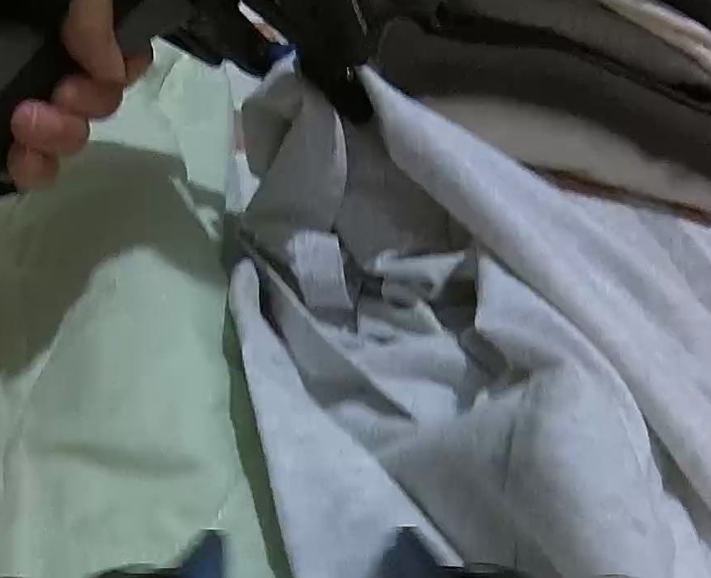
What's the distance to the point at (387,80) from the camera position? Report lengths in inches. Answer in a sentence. Its depth is about 14.5 inches.
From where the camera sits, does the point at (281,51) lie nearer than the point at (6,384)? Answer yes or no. No
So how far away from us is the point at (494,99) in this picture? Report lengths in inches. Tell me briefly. Close to 15.7 inches.
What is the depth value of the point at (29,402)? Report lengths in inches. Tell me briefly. Roughly 7.7 inches from the viewpoint.
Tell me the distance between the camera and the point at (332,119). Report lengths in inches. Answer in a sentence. It's 9.4 inches away.
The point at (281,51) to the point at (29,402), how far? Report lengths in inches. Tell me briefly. Estimated: 7.3 inches.
